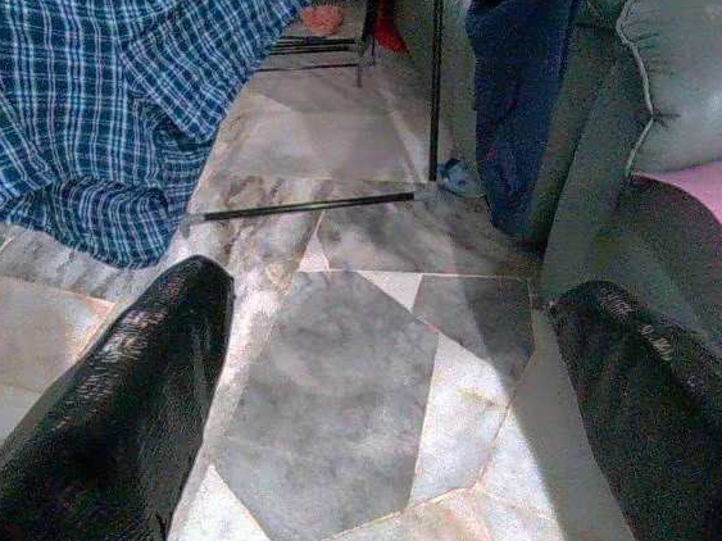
**Question:** In this image, is the point at (89, 173) over 28 cm away from the camera?
**Answer:** Yes.

**Question:** What's the distance to the point at (132, 80) from the camera position?
**Answer:** 44.8 cm.

**Question:** So how far away from us is the point at (404, 404) in this picture?
**Answer:** 83.4 cm.

**Question:** Could you work out the distance between the point at (695, 24) and the point at (694, 264)?
**Answer:** 24.6 cm.

